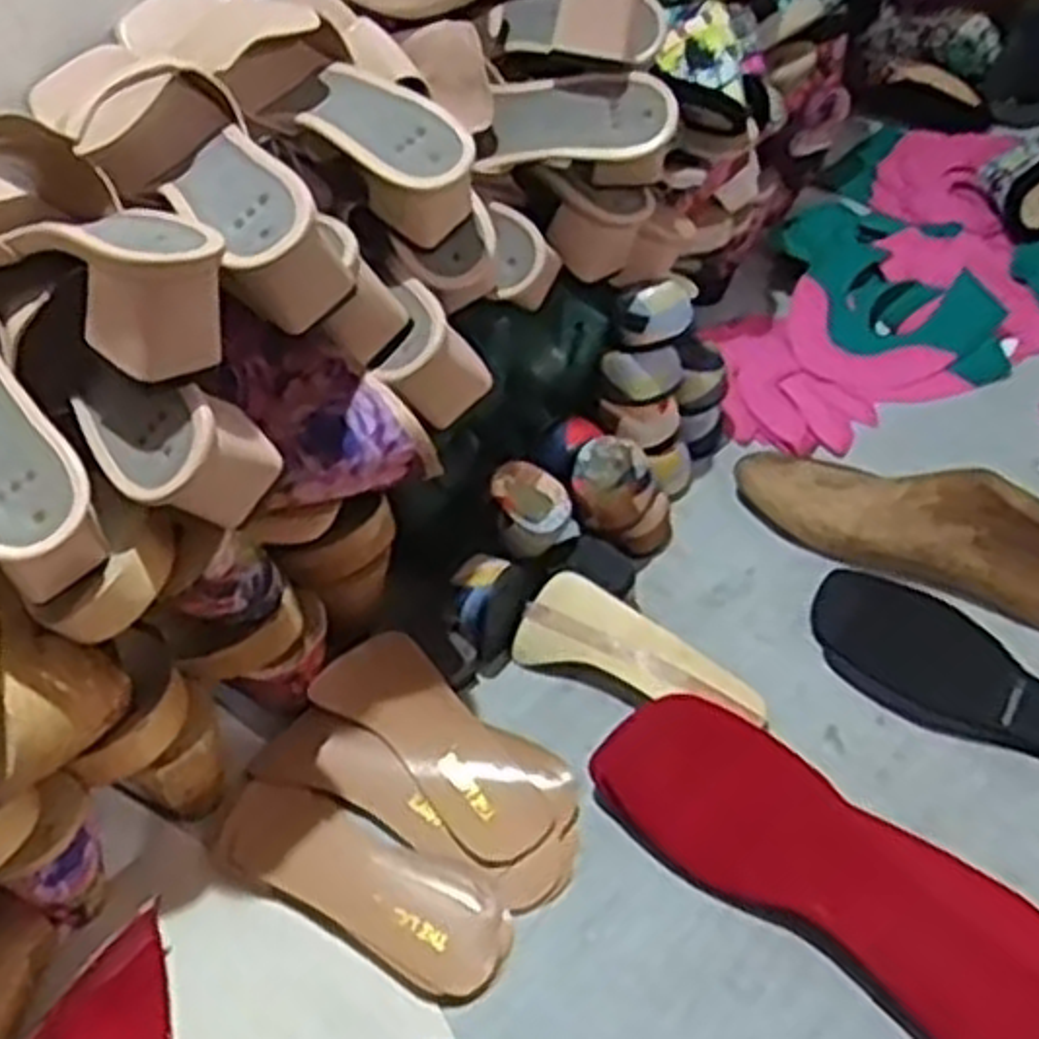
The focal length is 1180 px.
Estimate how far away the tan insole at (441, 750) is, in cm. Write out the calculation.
Opposite edges: (352, 649), (548, 840)
Real size ≈ 15.6 cm
Size in pixels = √((548 - 352)² + (840 - 649)²) = 274 px
Depth = focal length × real size / size in pixels = 1180 × 15.6 / 274 = 67.2 cm
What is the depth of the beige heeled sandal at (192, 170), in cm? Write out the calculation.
Opposite edges: (79, 54), (344, 301)
Real size ≈ 19.0 cm
Size in pixels = √((344 - 79)² + (301 - 54)²) = 362 px
Depth = focal length × real size / size in pixels = 1180 × 19.0 / 362 = 61.9 cm
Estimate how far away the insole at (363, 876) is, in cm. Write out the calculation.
Opposite edges: (232, 798), (499, 969)
Real size ≈ 16.6 cm
Size in pixels = √((499 - 232)² + (969 - 798)²) = 317 px
Depth = focal length × real size / size in pixels = 1180 × 16.6 / 317 = 61.8 cm
